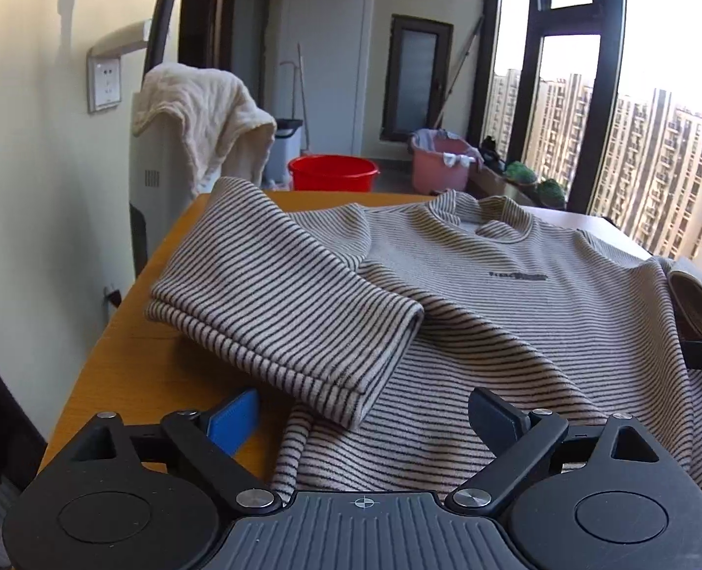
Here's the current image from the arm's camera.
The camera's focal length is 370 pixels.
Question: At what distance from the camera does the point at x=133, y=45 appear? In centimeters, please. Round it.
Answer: approx. 43 cm

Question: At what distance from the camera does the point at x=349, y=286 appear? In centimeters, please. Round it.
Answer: approx. 16 cm

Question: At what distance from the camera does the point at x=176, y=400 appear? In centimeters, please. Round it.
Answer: approx. 16 cm

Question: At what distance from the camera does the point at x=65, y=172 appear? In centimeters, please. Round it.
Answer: approx. 42 cm

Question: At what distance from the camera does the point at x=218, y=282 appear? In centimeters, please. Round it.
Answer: approx. 15 cm

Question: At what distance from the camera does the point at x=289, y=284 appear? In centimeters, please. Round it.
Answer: approx. 16 cm

